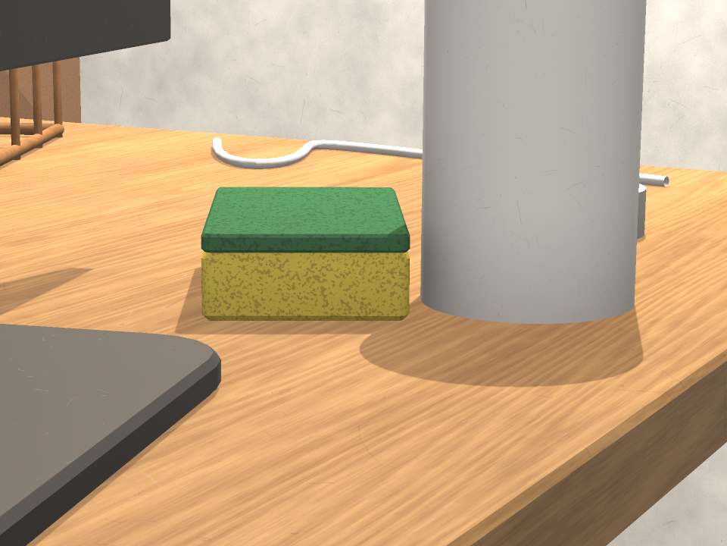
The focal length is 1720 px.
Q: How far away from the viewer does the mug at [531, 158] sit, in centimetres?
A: 53.2 cm
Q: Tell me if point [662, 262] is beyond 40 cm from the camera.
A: yes
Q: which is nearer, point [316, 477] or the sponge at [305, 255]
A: point [316, 477]
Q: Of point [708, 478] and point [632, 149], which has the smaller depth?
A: point [632, 149]
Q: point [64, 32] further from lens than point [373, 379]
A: yes
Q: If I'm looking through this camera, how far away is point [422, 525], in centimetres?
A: 35.9 cm
